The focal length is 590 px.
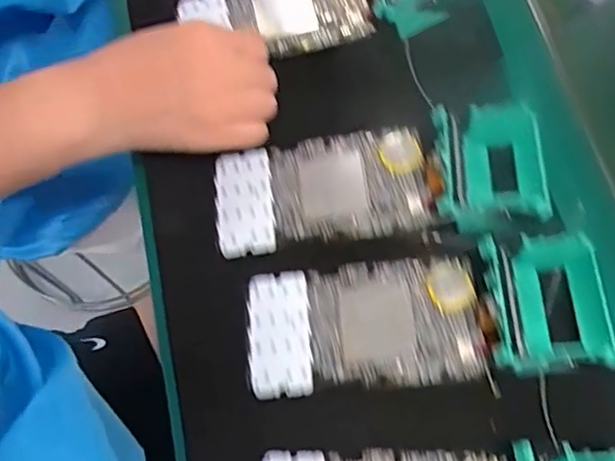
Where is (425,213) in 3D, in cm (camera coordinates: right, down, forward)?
(6.9, -1.0, 34.2)

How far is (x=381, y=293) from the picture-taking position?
517 millimetres

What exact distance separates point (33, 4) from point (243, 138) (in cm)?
22.9

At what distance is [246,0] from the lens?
1.389ft

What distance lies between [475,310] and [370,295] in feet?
0.65

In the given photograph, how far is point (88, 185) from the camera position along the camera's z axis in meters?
0.57

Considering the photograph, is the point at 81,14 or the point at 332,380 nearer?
the point at 332,380

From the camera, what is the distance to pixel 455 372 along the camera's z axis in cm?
31.3

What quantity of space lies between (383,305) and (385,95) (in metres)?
0.18

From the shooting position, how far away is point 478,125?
365 mm

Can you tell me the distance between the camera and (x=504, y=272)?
322mm

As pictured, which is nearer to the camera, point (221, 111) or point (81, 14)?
point (221, 111)

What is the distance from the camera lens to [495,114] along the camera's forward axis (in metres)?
0.36

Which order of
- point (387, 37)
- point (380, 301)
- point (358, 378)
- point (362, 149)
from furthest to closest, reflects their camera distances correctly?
point (380, 301), point (387, 37), point (362, 149), point (358, 378)

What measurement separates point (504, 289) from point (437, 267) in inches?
1.55

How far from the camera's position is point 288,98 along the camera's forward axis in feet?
1.44

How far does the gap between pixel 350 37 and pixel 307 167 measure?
0.333ft

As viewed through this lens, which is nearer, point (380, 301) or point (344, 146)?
point (344, 146)

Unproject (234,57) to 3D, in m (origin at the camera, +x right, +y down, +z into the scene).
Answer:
(-0.041, -0.098, 0.335)

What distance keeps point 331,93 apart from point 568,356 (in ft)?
0.84

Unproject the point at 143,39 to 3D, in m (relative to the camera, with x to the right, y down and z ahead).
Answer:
(-0.093, -0.108, 0.337)

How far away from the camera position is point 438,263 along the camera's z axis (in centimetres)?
33.8

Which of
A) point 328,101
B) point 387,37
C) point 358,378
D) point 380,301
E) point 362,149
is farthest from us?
point 380,301
